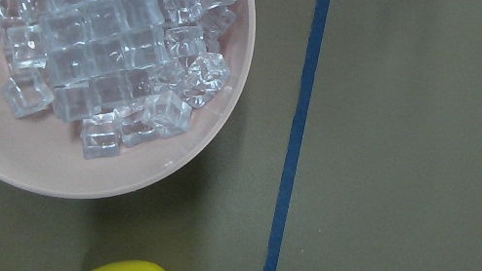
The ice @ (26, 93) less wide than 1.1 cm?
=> Nope
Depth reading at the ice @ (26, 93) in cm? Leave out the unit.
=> 30.6
